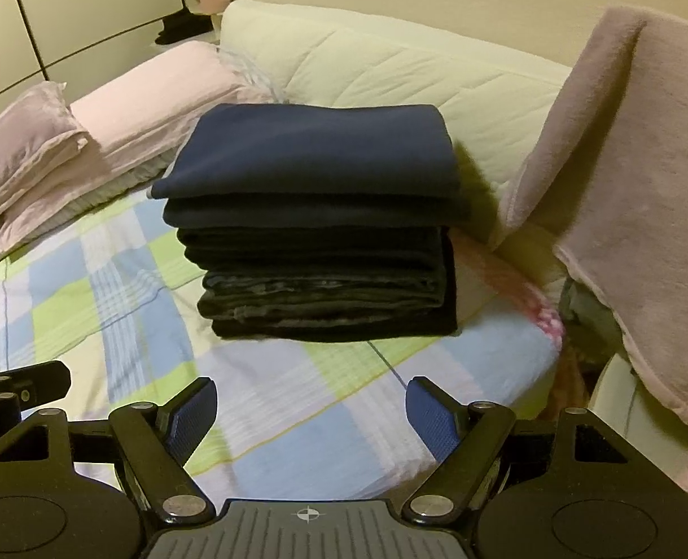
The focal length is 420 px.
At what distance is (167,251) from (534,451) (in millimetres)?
847

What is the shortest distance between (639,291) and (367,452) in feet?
1.175

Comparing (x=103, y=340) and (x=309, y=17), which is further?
(x=309, y=17)

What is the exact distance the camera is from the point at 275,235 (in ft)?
1.707

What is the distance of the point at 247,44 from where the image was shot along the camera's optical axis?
1.075 metres

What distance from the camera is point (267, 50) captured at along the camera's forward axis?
101.0cm

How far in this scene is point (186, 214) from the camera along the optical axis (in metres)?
0.492

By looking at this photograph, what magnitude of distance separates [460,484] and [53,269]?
1042 mm

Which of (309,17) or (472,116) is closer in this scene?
(472,116)

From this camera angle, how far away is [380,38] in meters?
0.746

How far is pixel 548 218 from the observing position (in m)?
0.493

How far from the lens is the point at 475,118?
0.572 m

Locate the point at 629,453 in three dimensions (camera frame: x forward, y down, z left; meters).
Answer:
(0.067, 0.035, -0.059)

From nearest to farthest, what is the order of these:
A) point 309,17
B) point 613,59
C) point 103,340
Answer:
1. point 613,59
2. point 103,340
3. point 309,17

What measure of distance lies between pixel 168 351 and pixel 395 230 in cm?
40.8

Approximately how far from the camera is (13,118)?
31.51 inches

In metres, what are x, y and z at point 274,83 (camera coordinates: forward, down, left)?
(0.994, -0.500, 0.167)
